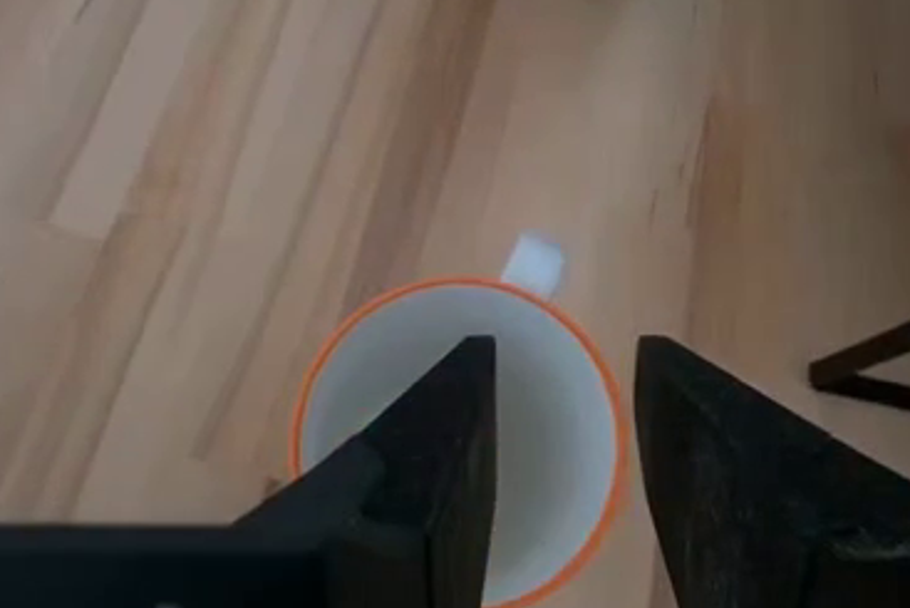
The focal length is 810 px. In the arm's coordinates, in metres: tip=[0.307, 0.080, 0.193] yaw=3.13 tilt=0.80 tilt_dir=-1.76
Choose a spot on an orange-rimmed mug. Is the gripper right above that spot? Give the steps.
Orange-rimmed mug: pixel (554, 438)
Going straight down, the gripper lands at: (440, 528)
Offset right in the image ~ 0.021 m
Offset up in the image ~ 0.014 m
Image right, in the arm's axes = (cos(yaw), sin(yaw)) = (cos(3.13), sin(3.13)) = (-1.000, 0.012)
Image up, in the arm's axes = (-sin(yaw), cos(yaw)) = (-0.012, -1.000)
Move = offset right * image right + offset up * image up = 0.021 * (-1.000, 0.012) + 0.014 * (-0.012, -1.000) = (-0.021, -0.014) m
Goal = tip + move = (0.307, 0.080) + (-0.021, -0.014) = (0.286, 0.066) m
Length of the move = sqrt((-0.021)**2 + (-0.014)**2) = 0.025 m
Lined up (within 0.02 m)? 0.025 >= 0.02, so no
